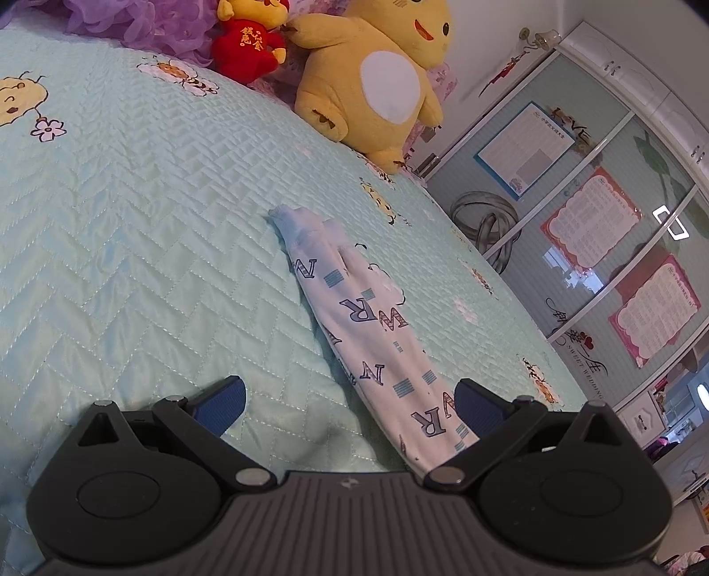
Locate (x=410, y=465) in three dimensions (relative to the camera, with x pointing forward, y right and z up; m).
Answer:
(0.163, 0.033, -0.090)

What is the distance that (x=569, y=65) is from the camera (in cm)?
141.4

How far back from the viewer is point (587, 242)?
156.9cm

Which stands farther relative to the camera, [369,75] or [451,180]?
[451,180]

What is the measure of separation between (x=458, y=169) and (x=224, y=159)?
2020 mm

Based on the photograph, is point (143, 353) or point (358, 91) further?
point (358, 91)

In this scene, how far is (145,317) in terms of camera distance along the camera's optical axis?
12.4 cm

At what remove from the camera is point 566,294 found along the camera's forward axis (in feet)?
5.478

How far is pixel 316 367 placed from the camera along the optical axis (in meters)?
0.182

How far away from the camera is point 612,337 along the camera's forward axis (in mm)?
1499

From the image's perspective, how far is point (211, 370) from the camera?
0.134 m

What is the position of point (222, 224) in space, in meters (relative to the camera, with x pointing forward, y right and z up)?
(0.205, -0.085, 0.051)

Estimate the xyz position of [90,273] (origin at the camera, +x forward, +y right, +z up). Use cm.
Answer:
(11.4, -11.6, 1.2)

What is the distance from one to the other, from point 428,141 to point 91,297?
2.027 m

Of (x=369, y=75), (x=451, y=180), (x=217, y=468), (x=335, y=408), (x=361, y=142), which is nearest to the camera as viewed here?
(x=217, y=468)

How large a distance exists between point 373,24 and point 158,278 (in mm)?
857

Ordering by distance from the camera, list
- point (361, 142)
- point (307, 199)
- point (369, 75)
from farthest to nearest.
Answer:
point (361, 142) > point (369, 75) > point (307, 199)

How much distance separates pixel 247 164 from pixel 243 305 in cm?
19.1

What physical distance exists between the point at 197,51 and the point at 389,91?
48.6 cm

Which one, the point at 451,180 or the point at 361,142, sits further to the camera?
the point at 451,180

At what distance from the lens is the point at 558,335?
1.697 meters

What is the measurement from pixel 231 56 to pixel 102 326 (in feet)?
2.039

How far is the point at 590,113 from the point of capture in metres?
1.423
